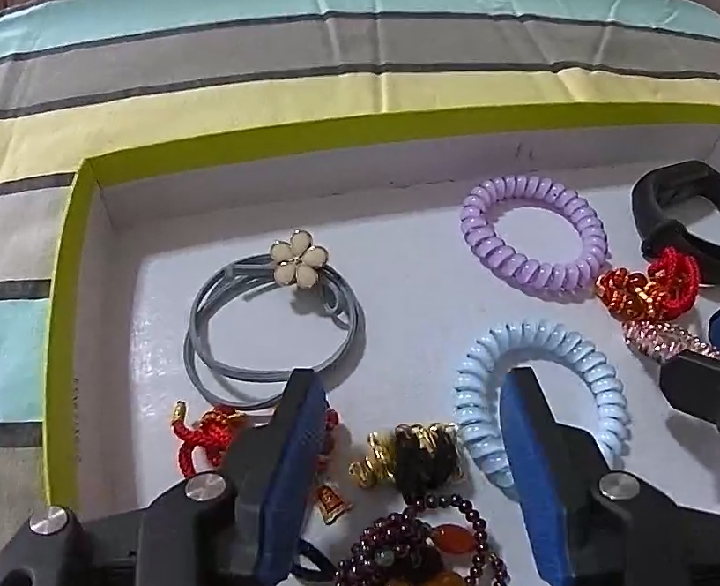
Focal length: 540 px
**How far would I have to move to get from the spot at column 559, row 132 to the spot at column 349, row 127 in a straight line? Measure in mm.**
Around 83 mm.

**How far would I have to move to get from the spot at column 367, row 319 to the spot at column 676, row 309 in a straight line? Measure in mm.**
Around 103 mm.

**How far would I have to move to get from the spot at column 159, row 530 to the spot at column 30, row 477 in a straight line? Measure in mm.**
Around 88 mm.

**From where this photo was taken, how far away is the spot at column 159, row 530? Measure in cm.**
Around 7.1 cm.

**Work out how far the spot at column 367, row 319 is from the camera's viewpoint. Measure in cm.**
Around 16.4 cm.

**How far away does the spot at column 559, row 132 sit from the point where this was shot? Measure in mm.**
Around 192 mm.

